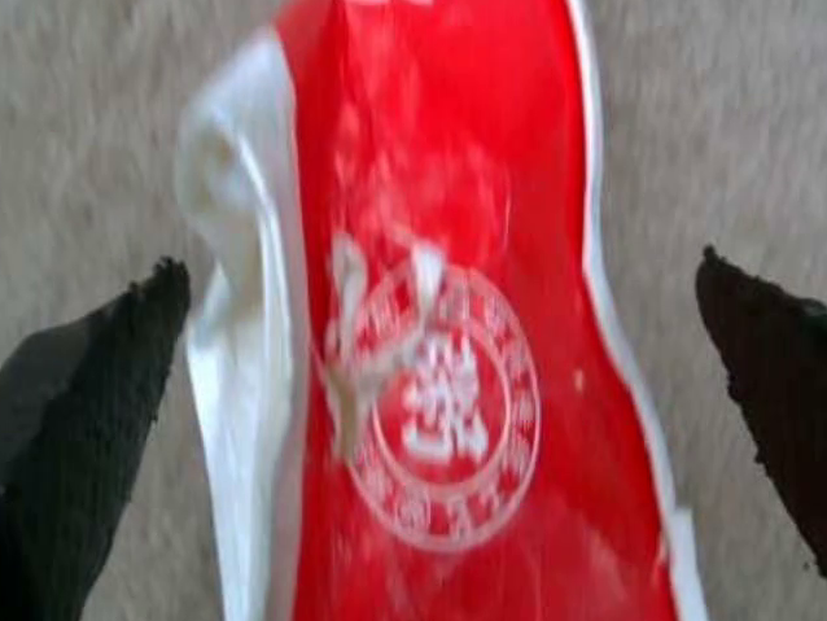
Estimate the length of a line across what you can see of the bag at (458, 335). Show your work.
Physical size: about 9.2 cm
Edges: (189, 374), (615, 313)
Apparent size = sqrt((615 - 189)^2 + (374 - 313)^2) = 430 px
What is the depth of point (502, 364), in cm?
11.6
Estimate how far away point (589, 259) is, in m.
0.132
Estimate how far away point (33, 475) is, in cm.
7.4
